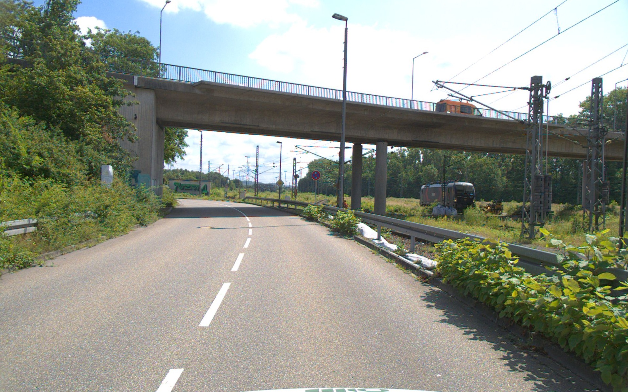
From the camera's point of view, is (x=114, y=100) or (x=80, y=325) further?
(x=114, y=100)

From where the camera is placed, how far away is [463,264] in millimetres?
6818

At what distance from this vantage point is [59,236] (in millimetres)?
12947

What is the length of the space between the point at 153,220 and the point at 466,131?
32537mm

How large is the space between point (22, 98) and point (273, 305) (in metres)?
21.3

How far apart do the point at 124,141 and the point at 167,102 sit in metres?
8.46

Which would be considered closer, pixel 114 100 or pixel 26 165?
pixel 26 165

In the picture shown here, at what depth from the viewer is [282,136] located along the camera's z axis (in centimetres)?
4914

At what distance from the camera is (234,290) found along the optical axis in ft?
27.0

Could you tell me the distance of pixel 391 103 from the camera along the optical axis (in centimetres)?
4185

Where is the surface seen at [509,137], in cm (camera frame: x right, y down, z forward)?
(1844, -509, 5114)

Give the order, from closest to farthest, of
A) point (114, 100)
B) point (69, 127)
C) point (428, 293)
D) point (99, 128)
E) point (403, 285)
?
1. point (428, 293)
2. point (403, 285)
3. point (69, 127)
4. point (99, 128)
5. point (114, 100)

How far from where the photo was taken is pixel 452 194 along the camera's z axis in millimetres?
65381

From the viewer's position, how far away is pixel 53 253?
12.3 meters

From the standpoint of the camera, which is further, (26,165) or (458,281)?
(26,165)

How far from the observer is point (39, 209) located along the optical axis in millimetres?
13403

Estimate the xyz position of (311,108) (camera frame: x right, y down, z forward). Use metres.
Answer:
(-0.54, -5.88, 38.49)

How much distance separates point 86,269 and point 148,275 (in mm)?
1790

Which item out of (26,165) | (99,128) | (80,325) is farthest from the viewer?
(99,128)

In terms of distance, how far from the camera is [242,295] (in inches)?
308

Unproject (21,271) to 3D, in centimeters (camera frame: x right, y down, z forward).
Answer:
(-575, 145, 1021)

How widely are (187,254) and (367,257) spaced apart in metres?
4.43

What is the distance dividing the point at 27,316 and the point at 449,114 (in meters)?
39.8
